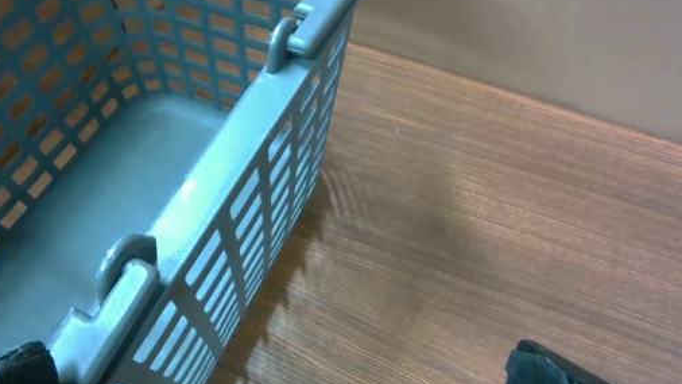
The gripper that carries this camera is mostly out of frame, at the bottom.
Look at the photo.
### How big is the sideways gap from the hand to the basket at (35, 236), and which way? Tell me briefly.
Roughly 23.7 centimetres to the left for the basket at (35, 236).

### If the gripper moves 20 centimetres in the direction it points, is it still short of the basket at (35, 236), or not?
yes

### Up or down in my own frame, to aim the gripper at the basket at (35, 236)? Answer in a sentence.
To aim directly at the basket at (35, 236), the end effector must shift, in its own frame, down.

